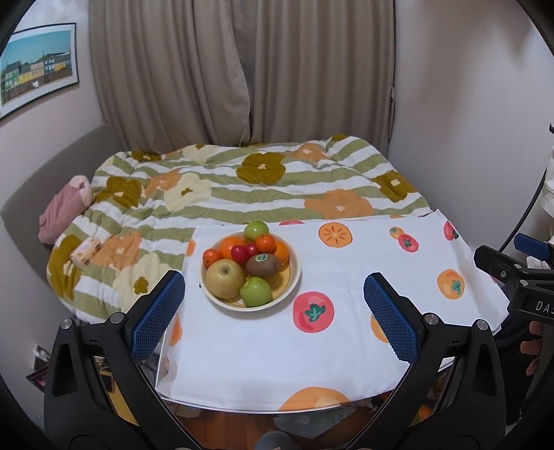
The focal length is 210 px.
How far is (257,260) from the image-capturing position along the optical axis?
0.36 meters

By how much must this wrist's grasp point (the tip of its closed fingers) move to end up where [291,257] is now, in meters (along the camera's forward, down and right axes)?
(0.291, 0.056, 0.034)

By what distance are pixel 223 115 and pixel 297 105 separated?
1.624 feet

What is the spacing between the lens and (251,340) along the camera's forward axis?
30.8cm

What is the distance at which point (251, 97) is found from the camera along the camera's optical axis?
119.4 cm

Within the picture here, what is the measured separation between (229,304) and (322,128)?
1.37 m

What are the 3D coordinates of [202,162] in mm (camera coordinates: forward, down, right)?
(1259, -310, -454)

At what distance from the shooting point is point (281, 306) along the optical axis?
35.9cm

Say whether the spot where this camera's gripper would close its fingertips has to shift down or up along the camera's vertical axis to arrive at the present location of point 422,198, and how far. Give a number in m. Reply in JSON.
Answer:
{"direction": "up", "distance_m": 0.095}

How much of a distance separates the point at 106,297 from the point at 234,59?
1286 mm

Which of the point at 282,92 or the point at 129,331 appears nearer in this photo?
the point at 129,331

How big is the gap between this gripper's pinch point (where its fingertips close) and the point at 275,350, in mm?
250

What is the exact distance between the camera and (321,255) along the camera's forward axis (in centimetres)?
44.9

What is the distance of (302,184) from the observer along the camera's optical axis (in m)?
0.97

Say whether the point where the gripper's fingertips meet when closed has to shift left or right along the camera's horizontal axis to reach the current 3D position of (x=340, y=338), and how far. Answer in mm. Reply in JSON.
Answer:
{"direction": "right", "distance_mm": 111}

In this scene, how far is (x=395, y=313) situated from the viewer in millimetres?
74

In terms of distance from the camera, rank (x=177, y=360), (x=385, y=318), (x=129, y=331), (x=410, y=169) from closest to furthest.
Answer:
(x=129, y=331) < (x=385, y=318) < (x=177, y=360) < (x=410, y=169)

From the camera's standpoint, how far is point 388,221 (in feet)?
1.72

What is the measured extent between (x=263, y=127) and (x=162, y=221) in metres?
0.90

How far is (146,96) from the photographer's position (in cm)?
112.9

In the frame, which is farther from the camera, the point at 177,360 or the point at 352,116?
the point at 352,116

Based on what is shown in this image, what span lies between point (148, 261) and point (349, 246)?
679 millimetres

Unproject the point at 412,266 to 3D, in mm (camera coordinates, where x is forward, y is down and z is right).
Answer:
(402, 123, 315)

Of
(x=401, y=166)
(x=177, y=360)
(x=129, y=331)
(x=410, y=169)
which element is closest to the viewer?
(x=129, y=331)

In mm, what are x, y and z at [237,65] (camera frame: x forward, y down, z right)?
(978, -824, -212)

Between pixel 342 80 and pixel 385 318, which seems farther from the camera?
pixel 342 80

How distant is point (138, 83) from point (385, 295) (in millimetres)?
1648
